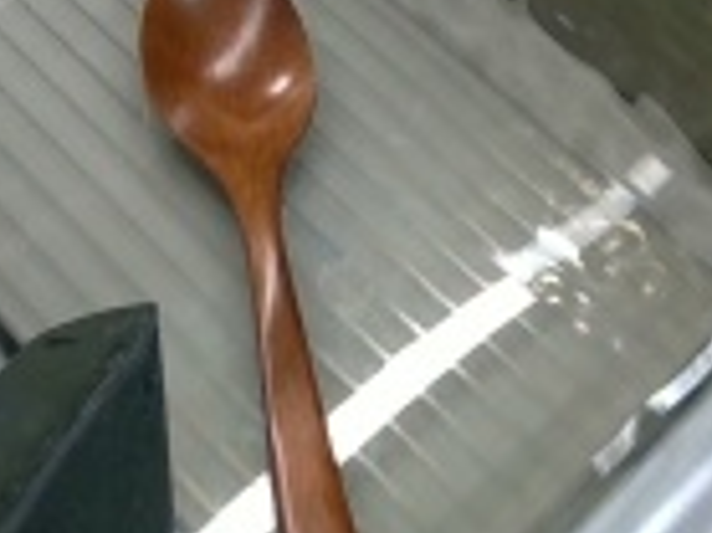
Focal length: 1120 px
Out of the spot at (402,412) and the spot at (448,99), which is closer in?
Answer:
The spot at (402,412).
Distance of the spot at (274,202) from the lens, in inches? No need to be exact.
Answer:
10 in.
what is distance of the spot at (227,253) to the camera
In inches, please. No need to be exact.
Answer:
10 in.
